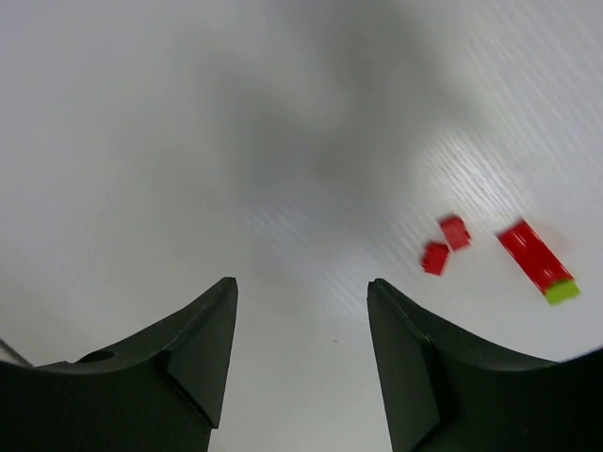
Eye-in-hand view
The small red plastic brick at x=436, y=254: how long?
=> About 1.8 centimeters
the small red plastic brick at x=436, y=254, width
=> About 1.3 centimeters
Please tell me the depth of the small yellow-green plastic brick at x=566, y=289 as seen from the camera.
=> About 19.4 centimeters
